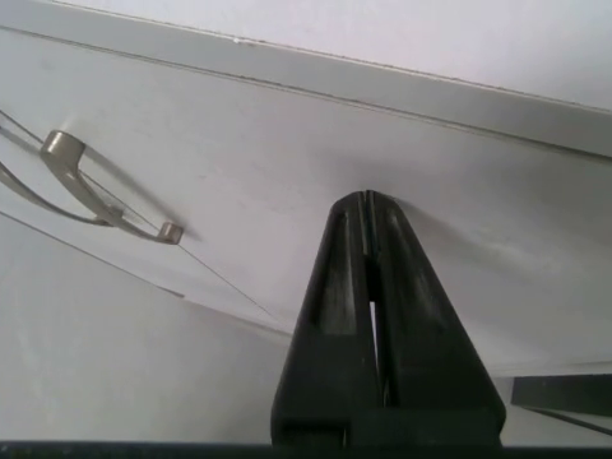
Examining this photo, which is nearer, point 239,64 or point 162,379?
point 239,64

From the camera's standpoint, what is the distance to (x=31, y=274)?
1.10 m

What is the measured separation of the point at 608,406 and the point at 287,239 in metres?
0.51

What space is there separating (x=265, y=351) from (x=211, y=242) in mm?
742

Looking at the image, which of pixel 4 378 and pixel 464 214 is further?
pixel 4 378

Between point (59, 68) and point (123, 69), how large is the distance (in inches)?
1.08

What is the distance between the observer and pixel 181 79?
0.12m

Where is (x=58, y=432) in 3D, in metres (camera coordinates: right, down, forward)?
(-0.550, 0.454, 0.966)

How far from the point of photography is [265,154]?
0.14m

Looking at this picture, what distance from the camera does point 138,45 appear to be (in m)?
0.11

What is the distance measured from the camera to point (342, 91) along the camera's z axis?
0.10 m

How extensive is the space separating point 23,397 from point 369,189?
1185 millimetres

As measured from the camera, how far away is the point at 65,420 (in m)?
0.99

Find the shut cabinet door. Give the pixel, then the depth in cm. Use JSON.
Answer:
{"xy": [529, 230], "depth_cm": 12.0}

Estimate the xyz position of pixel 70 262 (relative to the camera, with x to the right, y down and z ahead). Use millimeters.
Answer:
(-594, 82, 1099)

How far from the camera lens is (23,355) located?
1.05 metres

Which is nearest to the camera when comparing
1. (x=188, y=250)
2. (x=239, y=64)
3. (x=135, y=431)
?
(x=239, y=64)

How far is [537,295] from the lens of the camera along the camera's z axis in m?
0.16
